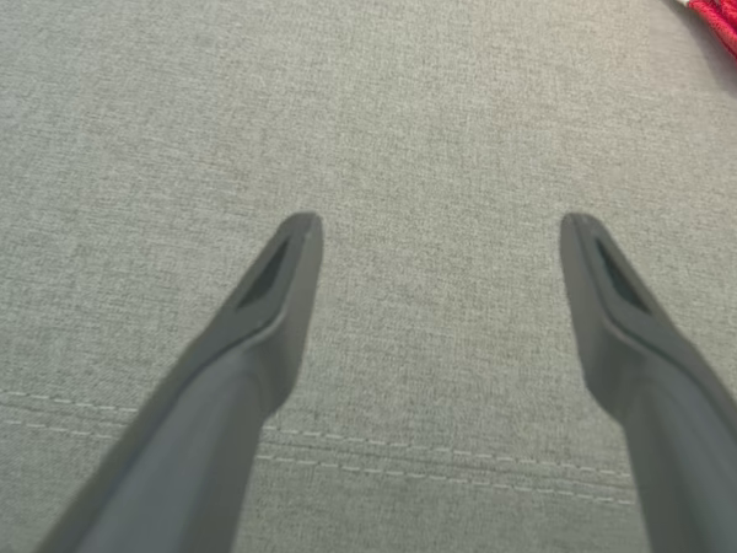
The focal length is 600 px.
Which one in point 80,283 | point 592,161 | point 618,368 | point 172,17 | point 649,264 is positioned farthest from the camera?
point 172,17

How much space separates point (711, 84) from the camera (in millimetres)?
272

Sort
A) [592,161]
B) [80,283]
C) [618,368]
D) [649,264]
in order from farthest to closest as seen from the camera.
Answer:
[592,161], [649,264], [80,283], [618,368]

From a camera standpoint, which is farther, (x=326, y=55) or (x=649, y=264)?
(x=326, y=55)

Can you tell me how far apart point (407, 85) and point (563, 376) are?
13.5 centimetres

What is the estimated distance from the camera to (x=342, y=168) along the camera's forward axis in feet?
0.727

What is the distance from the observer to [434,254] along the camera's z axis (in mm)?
209

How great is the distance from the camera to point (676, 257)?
8.53 inches

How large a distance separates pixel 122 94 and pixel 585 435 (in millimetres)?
208

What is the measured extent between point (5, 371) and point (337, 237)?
10.7cm

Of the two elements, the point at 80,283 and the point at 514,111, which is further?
the point at 514,111

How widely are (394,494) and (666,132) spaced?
0.615 ft

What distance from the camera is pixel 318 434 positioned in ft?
0.624

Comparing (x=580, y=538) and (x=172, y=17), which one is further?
(x=172, y=17)

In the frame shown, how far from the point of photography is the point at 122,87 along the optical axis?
0.232 metres

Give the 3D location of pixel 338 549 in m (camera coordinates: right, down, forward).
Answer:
(-0.009, 0.086, 0.202)

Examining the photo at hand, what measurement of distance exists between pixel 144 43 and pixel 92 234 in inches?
3.81

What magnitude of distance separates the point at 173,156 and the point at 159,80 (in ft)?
0.137

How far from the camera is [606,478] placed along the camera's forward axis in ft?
0.630

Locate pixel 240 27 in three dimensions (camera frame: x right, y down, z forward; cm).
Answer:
(-5.7, -11.1, 26.0)

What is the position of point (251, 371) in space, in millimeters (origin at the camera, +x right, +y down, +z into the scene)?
(-15, 12, 79)

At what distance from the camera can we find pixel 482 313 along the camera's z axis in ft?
0.661

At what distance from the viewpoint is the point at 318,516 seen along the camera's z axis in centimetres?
19.7
